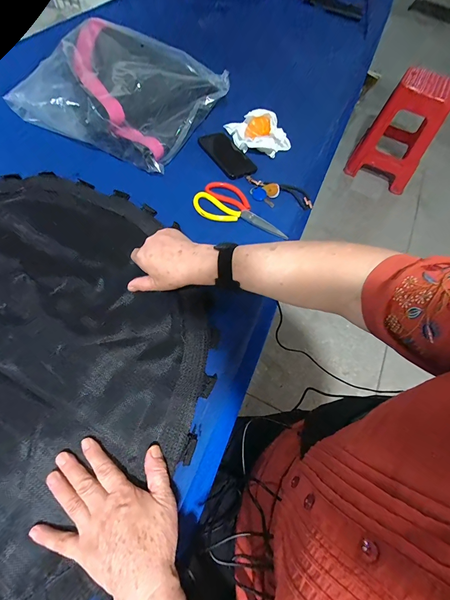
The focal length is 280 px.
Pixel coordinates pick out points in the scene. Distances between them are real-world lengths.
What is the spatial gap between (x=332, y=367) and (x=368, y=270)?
104.0 centimetres

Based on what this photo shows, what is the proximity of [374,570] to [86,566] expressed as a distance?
0.29 meters

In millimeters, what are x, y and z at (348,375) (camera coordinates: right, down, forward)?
(537, 332, 1204)

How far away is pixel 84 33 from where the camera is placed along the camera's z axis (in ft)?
2.37

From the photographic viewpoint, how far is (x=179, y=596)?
10.33 inches

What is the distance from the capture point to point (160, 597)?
25.1 centimetres

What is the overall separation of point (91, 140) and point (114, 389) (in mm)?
592

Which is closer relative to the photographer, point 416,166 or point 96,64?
point 96,64

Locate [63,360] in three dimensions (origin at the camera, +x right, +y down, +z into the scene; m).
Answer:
(-0.243, 0.093, 0.418)

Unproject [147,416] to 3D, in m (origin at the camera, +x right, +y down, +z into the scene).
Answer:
(-0.107, 0.164, 0.383)

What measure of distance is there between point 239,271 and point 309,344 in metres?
0.99

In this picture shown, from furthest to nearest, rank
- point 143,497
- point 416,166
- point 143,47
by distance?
point 416,166 > point 143,47 > point 143,497

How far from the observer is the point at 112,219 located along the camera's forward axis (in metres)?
0.56

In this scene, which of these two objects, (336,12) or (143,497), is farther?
(336,12)

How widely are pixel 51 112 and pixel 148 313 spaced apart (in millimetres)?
567

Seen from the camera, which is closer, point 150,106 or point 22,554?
point 22,554

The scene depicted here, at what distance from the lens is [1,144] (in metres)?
0.63

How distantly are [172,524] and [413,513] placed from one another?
0.796 feet

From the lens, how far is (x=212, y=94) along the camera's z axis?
30.04 inches

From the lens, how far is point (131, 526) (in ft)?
0.95

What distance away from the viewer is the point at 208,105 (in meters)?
0.77

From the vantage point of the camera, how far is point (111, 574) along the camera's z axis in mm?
270

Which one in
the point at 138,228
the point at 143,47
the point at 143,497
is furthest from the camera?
the point at 143,47
